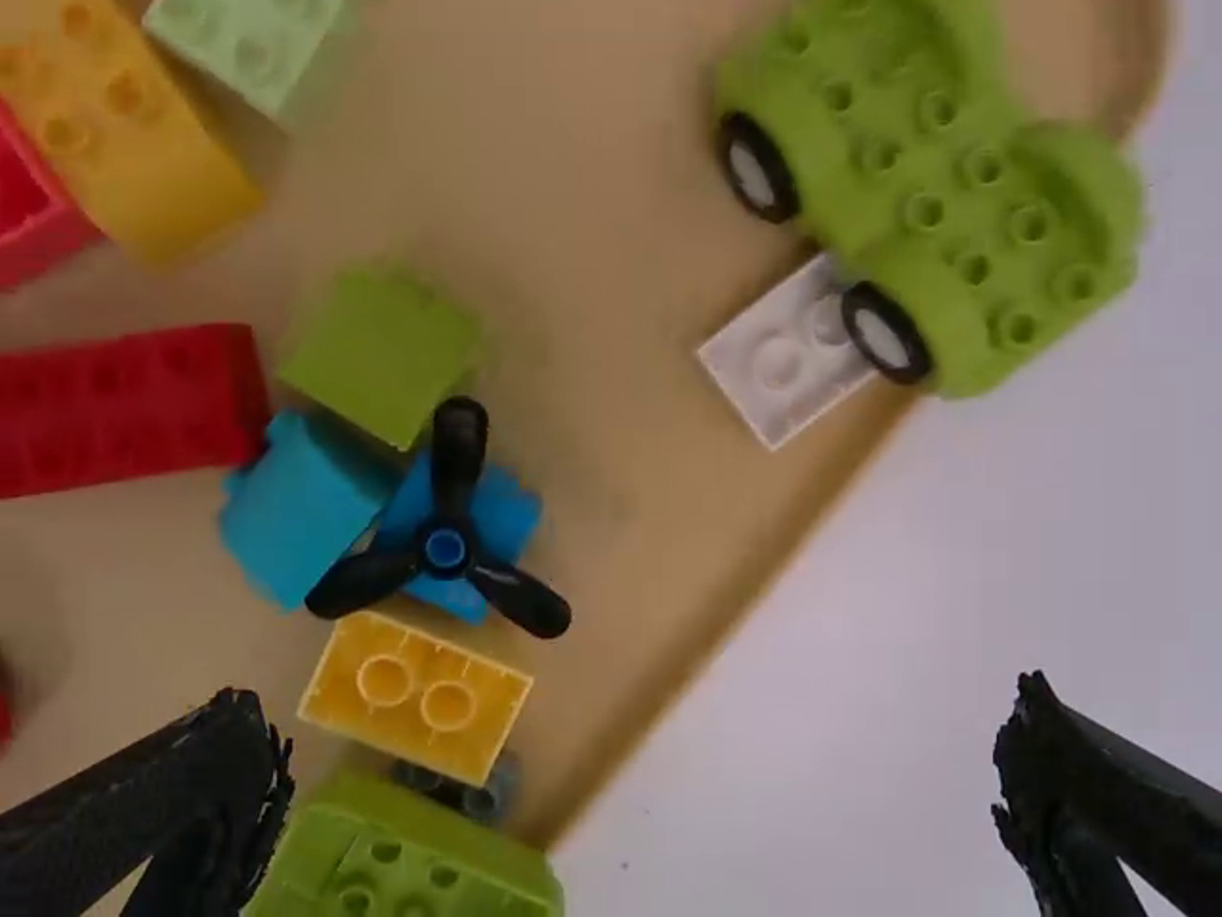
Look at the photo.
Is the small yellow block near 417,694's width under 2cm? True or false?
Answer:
False.
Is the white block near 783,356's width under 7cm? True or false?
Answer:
True.
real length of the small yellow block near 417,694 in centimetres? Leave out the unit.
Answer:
4.8
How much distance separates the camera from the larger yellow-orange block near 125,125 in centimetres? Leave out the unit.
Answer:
15.5
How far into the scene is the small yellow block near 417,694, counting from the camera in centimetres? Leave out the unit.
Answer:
17.9
